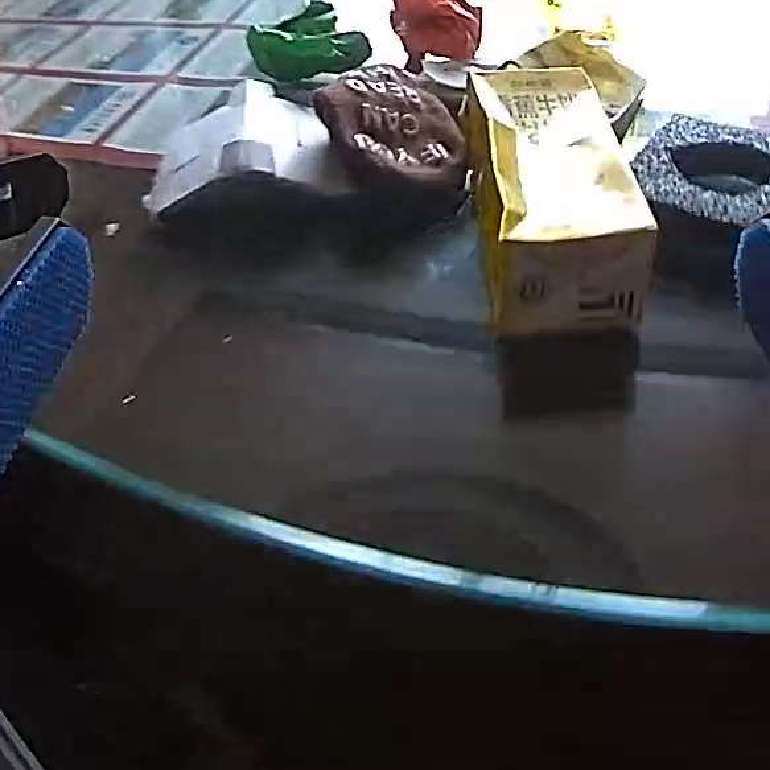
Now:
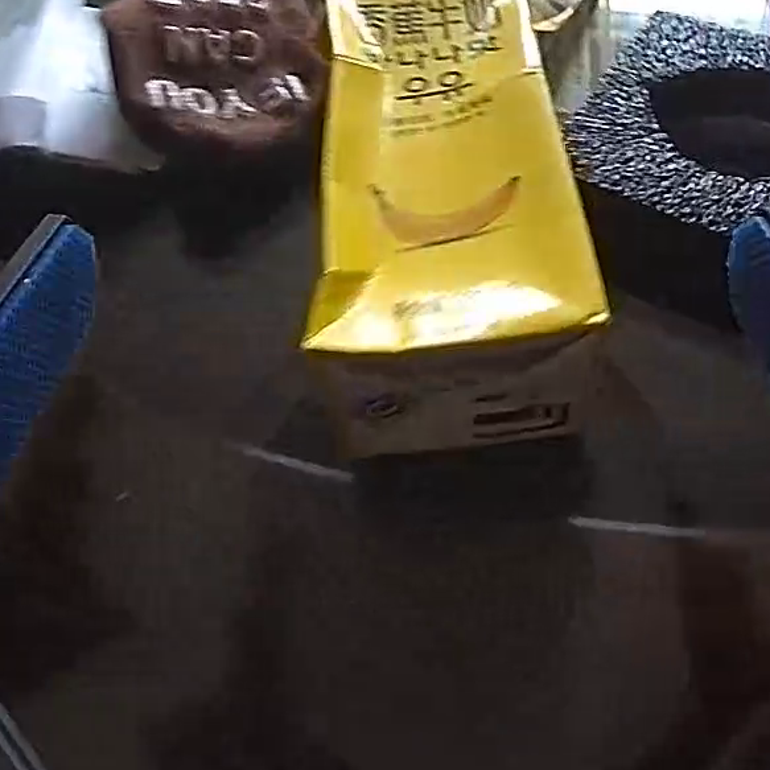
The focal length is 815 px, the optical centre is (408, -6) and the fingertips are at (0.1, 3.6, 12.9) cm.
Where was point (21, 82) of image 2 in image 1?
[246, 135]
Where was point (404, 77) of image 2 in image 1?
[529, 136]
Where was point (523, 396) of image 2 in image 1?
[608, 289]
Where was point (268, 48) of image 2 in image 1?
[422, 126]
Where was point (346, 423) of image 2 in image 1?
[510, 301]
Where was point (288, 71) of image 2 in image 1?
[435, 141]
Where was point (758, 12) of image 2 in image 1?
[743, 123]
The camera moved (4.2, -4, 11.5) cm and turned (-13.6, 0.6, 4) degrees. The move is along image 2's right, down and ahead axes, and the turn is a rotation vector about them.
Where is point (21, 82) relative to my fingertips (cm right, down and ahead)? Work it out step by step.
Same point in image 1: (246, 135)
Lens distortion: too large to triangulate
Depth by eye ≈ 20.7 cm
Right of the camera ≈ -10.7 cm
Down from the camera ≈ 2.4 cm
Offset = (right, down, depth) − fingertips = (-10.7, 2.4, 20.7) − (0.1, 3.6, 12.9) = (-10.8, -1.2, 7.8) cm
Would the fingertips close on that exact spot? no
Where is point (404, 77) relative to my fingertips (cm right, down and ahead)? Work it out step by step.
Same point in image 1: (529, 136)
Lens distortion: small
With the camera's turn undone = (529, 136) rotated by (13.6, -0.6, -4) degrees = (522, -67)
Parallax in y = -67 − 77 = -144 px
Pixels from centre = -67 − (-6) = -61 px
Depth = (focal length × move down − pixels from centre × move ahead) / parallax = (815 × (-4) − (-61) × 11.5) / (-144) = (-3260 − (-701.5)) / (-144) = -2558.5 / (-144) = 17.8 cm
Right of the camera = (x − centre x) × depth / focal length = (404 − 408) × 17.8 / 815 = -0.1 cm
Down from the camera = (y − centre y) × depth / focal length = (77 − (-6)) × 17.8 / 815 = 1.8 cm
Offset = (right, down, depth) − fingertips = (-0.1, 1.8, 17.8) − (0.1, 3.6, 12.9) = (-0.2, -1.8, 4.9) cm
Would the fingertips close on that exact spot? no
